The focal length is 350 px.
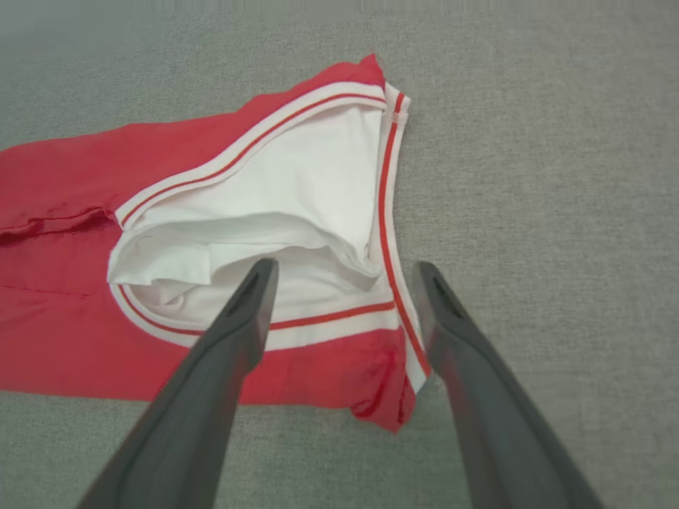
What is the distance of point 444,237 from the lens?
174 millimetres

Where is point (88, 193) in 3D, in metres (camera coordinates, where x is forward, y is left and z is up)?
(0.205, 0.149, 0.036)

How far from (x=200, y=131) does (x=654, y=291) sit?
254mm

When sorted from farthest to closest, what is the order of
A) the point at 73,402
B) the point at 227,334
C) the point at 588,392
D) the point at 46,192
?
the point at 46,192 → the point at 73,402 → the point at 588,392 → the point at 227,334

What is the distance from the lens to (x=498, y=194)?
0.577 feet

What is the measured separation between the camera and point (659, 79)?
18.3 cm

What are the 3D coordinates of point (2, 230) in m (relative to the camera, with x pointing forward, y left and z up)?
(0.209, 0.206, 0.014)

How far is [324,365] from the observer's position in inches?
6.14

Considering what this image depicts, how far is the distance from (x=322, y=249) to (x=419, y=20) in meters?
0.186

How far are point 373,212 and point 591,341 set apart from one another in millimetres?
114

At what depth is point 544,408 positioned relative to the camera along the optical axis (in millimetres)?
145

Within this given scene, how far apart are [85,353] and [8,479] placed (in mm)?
88

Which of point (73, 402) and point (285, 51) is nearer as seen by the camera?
point (73, 402)

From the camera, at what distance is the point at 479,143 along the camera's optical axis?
18.7 centimetres

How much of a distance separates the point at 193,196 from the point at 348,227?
0.082 m

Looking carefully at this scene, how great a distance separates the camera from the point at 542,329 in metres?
0.154

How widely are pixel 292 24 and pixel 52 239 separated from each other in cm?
22.0

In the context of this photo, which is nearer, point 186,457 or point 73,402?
point 186,457

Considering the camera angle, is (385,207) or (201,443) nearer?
(201,443)

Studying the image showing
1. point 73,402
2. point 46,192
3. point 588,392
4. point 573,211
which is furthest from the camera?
point 46,192

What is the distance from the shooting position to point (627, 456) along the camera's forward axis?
135 mm

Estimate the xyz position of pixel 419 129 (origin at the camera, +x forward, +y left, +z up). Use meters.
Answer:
(0.197, -0.046, 0.072)

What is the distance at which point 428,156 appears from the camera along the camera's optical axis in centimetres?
19.0
